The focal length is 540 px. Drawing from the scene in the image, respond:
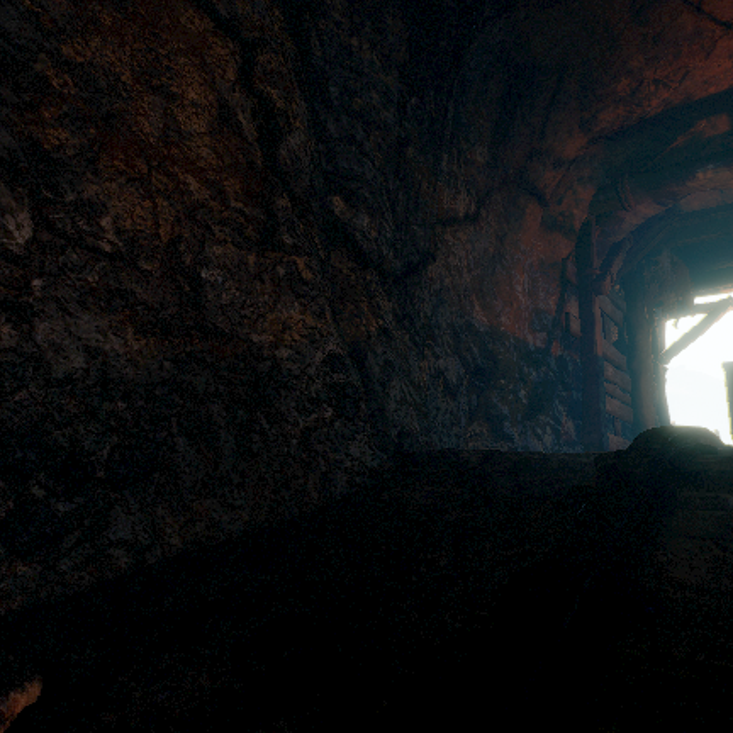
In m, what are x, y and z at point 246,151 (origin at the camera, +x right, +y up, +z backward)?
(-0.69, 1.23, -3.05)

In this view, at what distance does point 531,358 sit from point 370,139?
3856 millimetres

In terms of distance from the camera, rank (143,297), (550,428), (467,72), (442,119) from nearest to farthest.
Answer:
(143,297), (442,119), (467,72), (550,428)

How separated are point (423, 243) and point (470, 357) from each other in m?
1.63

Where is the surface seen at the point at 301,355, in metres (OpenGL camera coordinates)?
(-0.37, 0.06, -2.95)

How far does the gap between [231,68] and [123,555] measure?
2668 mm

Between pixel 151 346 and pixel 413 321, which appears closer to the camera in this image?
pixel 151 346

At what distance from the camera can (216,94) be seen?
2964 millimetres

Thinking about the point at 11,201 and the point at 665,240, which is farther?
the point at 665,240

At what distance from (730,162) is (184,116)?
19.7 feet

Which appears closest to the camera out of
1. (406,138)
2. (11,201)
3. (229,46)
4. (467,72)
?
(11,201)

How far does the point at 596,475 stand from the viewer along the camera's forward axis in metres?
1.73

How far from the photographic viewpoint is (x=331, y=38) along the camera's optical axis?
4.27m

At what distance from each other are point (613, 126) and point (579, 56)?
3.08 ft

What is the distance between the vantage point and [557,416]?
801 cm

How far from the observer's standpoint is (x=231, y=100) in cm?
302

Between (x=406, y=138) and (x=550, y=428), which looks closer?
(x=406, y=138)

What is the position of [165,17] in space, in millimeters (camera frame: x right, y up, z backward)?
(-1059, 1832, -2751)

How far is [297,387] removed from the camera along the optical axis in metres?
2.85

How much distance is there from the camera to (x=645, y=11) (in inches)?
200

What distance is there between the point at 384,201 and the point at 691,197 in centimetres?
588

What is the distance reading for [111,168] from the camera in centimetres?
254

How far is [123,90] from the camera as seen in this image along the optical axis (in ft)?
8.44
